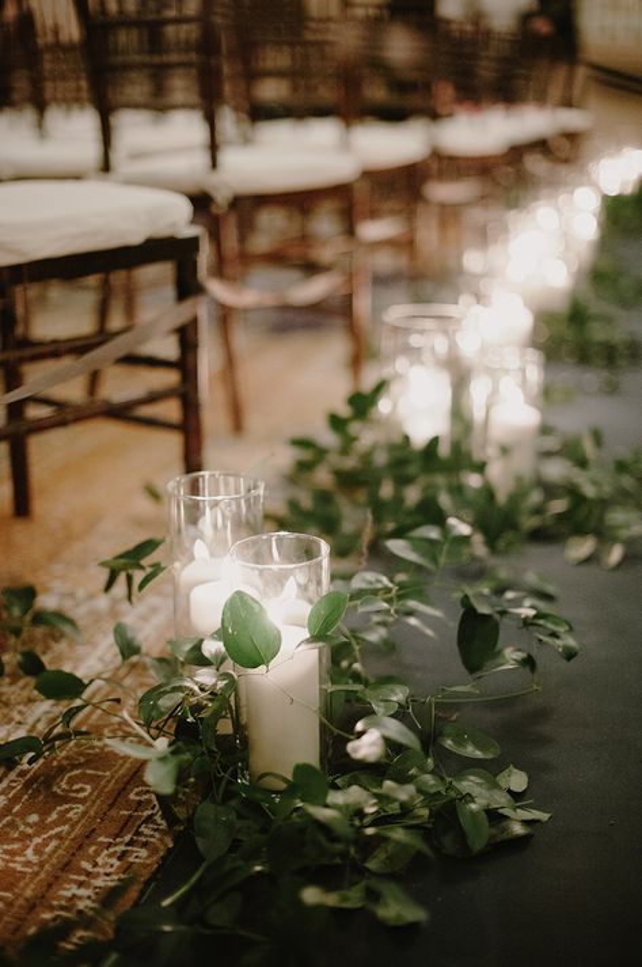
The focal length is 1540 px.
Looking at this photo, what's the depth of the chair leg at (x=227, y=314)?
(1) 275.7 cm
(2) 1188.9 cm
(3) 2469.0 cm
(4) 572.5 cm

1

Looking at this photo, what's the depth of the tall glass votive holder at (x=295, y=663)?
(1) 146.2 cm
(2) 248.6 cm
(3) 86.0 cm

1

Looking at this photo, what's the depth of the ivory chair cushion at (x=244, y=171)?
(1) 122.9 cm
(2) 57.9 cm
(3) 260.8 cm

3

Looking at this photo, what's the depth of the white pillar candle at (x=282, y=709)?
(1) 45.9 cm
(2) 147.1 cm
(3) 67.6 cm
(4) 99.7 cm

2

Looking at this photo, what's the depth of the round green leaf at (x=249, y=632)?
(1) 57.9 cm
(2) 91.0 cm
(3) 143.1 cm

3

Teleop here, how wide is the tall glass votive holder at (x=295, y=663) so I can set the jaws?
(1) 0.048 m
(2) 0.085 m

2

